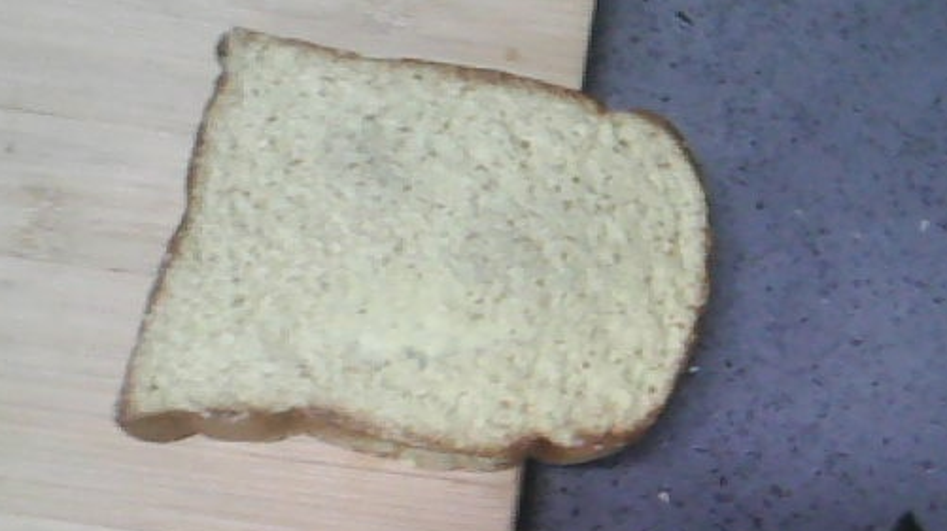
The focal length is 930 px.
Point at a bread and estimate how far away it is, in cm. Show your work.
Location: (439, 263)
Opposite edges: (175, 231), (696, 317)
Span in the image = √((696 − 175)² + (317 − 231)²) = 528 px
True span ≈ 13.9 cm
Depth = focal length × true span / span in the image = 930 × 13.9 / 528 = 24.5 cm
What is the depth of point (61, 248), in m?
0.26
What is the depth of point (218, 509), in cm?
24.0
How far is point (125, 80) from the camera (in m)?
0.28
